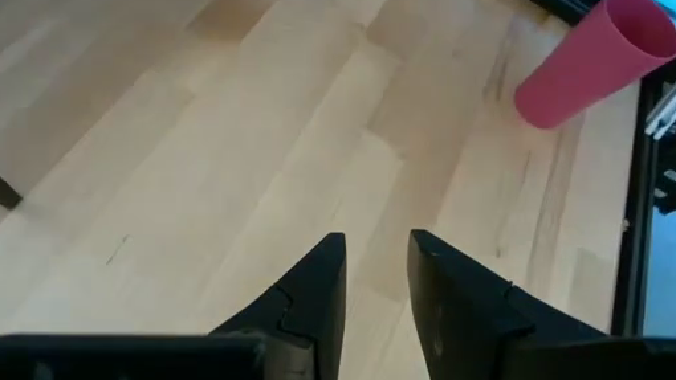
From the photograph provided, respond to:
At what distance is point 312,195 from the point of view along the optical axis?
38.0cm

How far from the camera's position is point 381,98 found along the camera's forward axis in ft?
1.47

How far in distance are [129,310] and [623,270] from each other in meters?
0.47

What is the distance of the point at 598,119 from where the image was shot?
0.55 meters

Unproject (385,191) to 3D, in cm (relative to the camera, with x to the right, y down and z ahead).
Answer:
(4.4, 0.1, 40.6)

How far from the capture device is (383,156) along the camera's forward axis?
0.42m

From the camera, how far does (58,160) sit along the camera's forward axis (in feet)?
1.06

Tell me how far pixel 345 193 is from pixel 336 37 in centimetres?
18.6

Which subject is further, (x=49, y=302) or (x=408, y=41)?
(x=408, y=41)

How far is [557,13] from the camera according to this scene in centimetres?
59.8

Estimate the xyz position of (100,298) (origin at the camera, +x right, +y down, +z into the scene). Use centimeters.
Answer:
(-16.7, 7.6, 29.6)

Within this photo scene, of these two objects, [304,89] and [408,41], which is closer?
[304,89]

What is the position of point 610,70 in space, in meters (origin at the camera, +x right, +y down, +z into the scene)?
(0.252, -0.111, 0.397)

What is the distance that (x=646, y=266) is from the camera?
460 mm

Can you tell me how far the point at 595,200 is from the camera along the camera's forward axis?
0.49m

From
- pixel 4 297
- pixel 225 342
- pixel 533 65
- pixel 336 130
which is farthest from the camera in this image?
pixel 533 65

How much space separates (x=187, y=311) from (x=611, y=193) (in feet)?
1.55

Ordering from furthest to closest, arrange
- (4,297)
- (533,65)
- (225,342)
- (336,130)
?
(533,65)
(336,130)
(4,297)
(225,342)

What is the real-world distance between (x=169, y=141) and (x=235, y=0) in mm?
182

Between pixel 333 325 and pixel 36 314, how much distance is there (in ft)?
0.94

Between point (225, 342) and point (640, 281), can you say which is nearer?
point (225, 342)

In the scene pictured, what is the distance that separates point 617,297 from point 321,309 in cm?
47.4

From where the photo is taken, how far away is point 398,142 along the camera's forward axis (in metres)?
0.43
